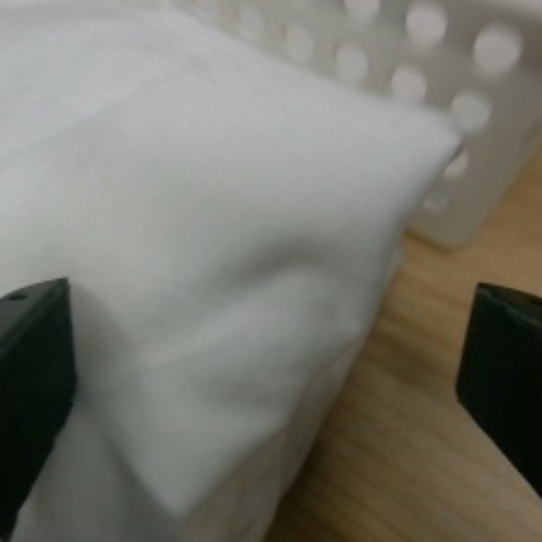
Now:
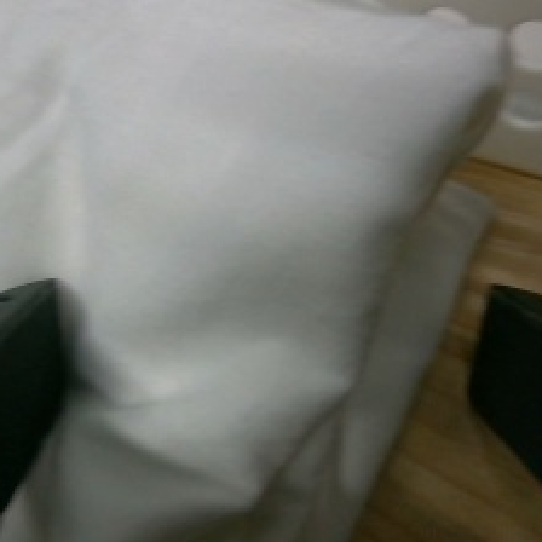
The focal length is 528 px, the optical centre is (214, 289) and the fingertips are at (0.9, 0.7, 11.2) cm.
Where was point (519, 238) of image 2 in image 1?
[413, 284]
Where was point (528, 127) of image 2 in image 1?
[431, 207]
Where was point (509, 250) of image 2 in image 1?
[406, 291]
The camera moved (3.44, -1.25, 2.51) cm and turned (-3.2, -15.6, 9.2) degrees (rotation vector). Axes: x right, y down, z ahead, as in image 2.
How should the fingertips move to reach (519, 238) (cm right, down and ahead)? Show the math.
Same point in image 1: (413, 284)
Lens distortion: small
Corrected for the turn = (413, 284) rotated by (3.2, 15.6, -9.2) degrees = (595, 201)
Parallax in x = 595 - 519 = 76 px
Pixels from centre = 595 - 214 = 381 px
Depth = (focal length · move right - pixels from centre · move ahead) / parallax = (528 · 3.44 - 381 · 2.51) / 76 = (1816.32 - 956.31) / 76 = 860.01 / 76 = 11.3 cm
Right of the camera = (x - centre x) · depth / focal length = (519 - 214) · 11.3 / 528 = 6.5 cm
Down from the camera = (y - centre y) · depth / focal length = (238 - 289) · 11.3 / 528 = -1.1 cm
From the fingertips = (right, down, depth) - fingertips = (6.5, -1.1, 11.3) - (0.9, 0.7, 11.2) = (5.6, -1.8, 0.1) cm
Would the fingertips close on that exact spot? no
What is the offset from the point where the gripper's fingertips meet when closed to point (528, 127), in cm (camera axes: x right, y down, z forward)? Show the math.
Same point in image 1: (431, 207)
Lens distortion: small
Corrected for the turn = (431, 207) rotated by (3.2, 15.6, -9.2) degrees = (607, 107)
Parallax in x = 607 - 528 = 79 px
Pixels from centre = 607 - 214 = 393 px
Depth = (focal length · move right - pixels from centre · move ahead) / parallax = (528 · 3.44 - 393 · 2.51) / 79 = (1816.32 - 986.43) / 79 = 829.89 / 79 = 10.5 cm
Right of the camera = (x - centre x) · depth / focal length = (528 - 214) · 10.5 / 528 = 6.2 cm
Down from the camera = (y - centre y) · depth / focal length = (127 - 289) · 10.5 / 528 = -3.2 cm
From the fingertips = (right, down, depth) - fingertips = (6.2, -3.2, 10.5) - (0.9, 0.7, 11.2) = (5.3, -3.9, -0.7) cm
Would the fingertips close on that exact spot? no
